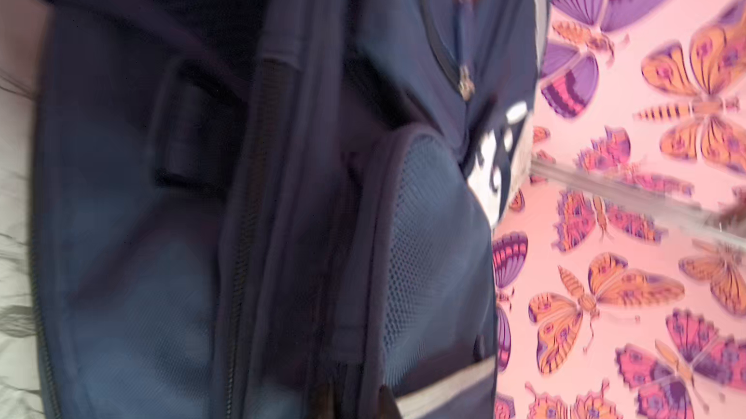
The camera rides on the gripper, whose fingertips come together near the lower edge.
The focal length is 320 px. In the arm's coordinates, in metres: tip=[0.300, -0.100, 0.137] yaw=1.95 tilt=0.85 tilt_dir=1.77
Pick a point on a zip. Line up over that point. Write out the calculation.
Zip: pixel (456, 71)
Going straight down, the gripper lands at: (160, 226)
Offset right in the picture ≈ 0.147 m
Offset up in the picture ≈ 0.056 m
Picture right, in the arm's axes = (cos(yaw), sin(yaw)) = (cos(1.95), sin(1.95)) = (-0.370, 0.929)
Picture up, in the arm's axes = (-sin(yaw), cos(yaw)) = (-0.929, -0.370)
Move = offset right × picture right + offset up × picture up = 0.147 × (-0.370, 0.929) + 0.056 × (-0.929, -0.370) = (-0.106, 0.116) m
New position = tip + move = (0.300, -0.100) + (-0.106, 0.116) = (0.194, 0.016) m
Distance to move = √((-0.106)² + 0.116²) = 0.157 m
Already lined up (within 0.02 m)? 0.157 ≥ 0.02, so no
